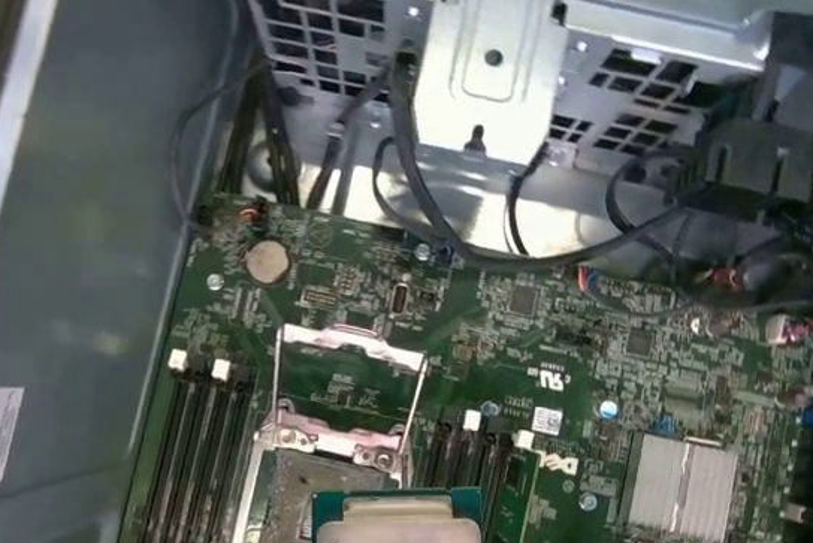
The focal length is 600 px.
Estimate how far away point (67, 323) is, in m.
0.198
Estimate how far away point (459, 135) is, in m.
0.206
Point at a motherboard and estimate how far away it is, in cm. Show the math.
Location: (339, 356)
Opposite edges: (150, 406), (786, 527)
Apparent size = √((786 − 150)² + (527 − 406)²) = 647 px
Physical size ≈ 30.2 cm
Distance from the camera = focal length × physical size / apparent size = 600 × 30.2 / 647 = 28.0 cm
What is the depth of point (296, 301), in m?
0.284
